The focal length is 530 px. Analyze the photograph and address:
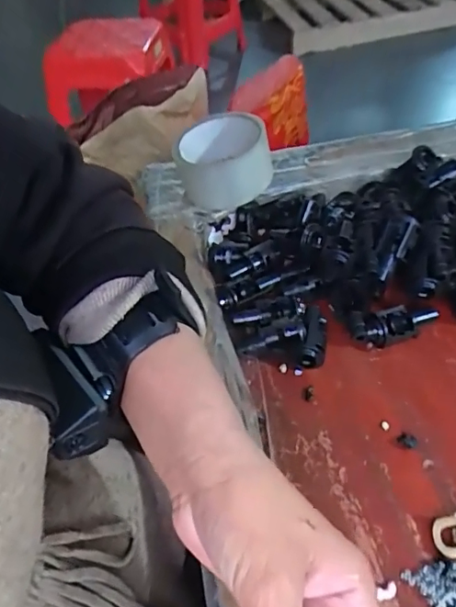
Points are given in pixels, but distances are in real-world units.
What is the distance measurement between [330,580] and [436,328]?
267 mm

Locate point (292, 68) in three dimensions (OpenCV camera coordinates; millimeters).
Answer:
(103, -376, 857)

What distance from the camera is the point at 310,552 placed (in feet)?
0.653

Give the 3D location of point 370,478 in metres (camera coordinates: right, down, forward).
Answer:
(0.091, 0.112, 0.336)

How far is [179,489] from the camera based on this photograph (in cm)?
22.4

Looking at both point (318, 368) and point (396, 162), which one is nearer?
point (318, 368)

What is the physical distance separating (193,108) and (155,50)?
0.970m

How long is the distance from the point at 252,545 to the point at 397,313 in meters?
0.265

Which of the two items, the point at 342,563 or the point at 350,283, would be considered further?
the point at 350,283

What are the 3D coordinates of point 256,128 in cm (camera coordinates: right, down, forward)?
(2.8, -16.9, 51.5)

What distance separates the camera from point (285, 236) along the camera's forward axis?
0.454 meters

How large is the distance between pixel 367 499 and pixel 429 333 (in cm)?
15.0

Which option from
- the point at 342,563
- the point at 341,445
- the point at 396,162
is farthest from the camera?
the point at 396,162

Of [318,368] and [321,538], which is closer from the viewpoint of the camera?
[321,538]

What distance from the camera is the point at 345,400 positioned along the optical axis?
376 mm

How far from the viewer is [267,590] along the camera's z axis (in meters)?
0.183

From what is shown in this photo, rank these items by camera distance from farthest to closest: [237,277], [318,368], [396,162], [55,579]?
[396,162] → [237,277] → [318,368] → [55,579]

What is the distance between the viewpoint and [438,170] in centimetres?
49.6

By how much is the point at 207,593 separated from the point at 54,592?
0.085 metres

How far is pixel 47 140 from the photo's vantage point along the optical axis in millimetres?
275

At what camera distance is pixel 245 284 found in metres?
0.443

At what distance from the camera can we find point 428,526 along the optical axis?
1.037ft
